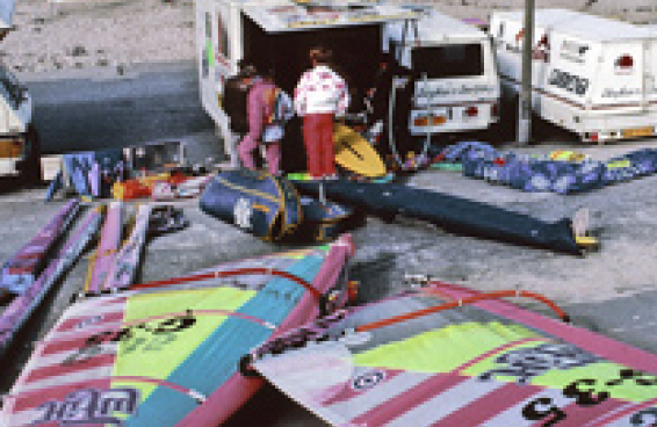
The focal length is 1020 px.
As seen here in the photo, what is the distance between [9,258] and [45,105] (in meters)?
9.63

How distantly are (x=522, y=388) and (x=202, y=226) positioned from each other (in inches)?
240

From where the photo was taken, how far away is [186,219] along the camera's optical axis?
12226 millimetres

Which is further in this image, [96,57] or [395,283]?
[96,57]

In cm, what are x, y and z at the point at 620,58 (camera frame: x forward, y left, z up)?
(1531, -449, 238)

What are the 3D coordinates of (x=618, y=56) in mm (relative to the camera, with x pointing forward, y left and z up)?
(15285, -4451, 2411)

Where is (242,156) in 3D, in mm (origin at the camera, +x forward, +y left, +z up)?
(13281, 1092, 741)

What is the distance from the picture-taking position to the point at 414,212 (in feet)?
38.0

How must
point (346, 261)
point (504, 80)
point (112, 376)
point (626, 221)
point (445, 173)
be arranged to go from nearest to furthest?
point (112, 376), point (346, 261), point (626, 221), point (445, 173), point (504, 80)

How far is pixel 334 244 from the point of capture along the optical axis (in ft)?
32.6

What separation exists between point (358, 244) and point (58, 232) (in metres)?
3.32

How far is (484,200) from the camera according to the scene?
12.8 metres

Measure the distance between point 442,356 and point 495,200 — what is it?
579 centimetres

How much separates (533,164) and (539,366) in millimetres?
6695

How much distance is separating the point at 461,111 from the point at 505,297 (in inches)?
266

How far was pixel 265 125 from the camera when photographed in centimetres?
1311

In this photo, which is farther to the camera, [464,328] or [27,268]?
[27,268]

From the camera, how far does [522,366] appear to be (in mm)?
6958

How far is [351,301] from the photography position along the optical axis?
9.57 metres

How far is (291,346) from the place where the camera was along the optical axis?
7556 millimetres

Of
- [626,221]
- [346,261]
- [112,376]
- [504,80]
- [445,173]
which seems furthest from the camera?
[504,80]

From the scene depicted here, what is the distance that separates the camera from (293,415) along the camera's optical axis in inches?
290

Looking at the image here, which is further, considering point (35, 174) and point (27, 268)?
point (35, 174)
